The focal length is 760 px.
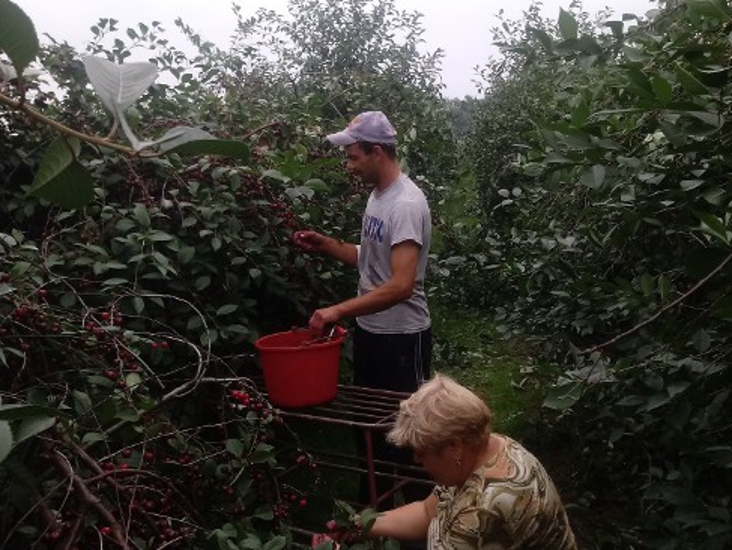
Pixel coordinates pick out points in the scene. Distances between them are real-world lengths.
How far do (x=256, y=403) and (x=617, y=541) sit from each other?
1622 mm

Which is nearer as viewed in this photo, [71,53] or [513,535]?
[513,535]

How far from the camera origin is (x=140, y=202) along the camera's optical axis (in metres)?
2.74

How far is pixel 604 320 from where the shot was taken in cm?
338

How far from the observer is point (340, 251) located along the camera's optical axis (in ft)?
11.0

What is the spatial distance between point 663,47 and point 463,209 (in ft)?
15.7

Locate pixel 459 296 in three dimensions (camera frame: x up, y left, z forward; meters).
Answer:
(-0.20, -0.84, 6.91)

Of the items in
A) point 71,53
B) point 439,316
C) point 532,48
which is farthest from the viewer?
point 439,316

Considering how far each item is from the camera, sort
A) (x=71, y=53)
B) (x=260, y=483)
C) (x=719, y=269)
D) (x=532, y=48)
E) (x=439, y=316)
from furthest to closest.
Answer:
1. (x=439, y=316)
2. (x=71, y=53)
3. (x=532, y=48)
4. (x=260, y=483)
5. (x=719, y=269)

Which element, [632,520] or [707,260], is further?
[632,520]

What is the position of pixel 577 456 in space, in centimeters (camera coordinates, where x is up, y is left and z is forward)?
(-92, -108, 391)

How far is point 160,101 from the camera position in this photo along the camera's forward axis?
363 centimetres

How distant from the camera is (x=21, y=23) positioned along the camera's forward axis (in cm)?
64

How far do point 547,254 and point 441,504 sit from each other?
58.4 inches

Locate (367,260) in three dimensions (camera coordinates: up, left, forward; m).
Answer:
(0.06, -0.01, 3.25)

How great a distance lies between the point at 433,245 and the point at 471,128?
5.18 m

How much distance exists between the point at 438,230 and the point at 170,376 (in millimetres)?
2635

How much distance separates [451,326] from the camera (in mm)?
6808

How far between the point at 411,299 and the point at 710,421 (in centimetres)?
154

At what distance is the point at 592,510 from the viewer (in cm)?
368

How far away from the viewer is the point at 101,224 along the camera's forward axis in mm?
2715

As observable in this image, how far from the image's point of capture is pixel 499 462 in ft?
6.85
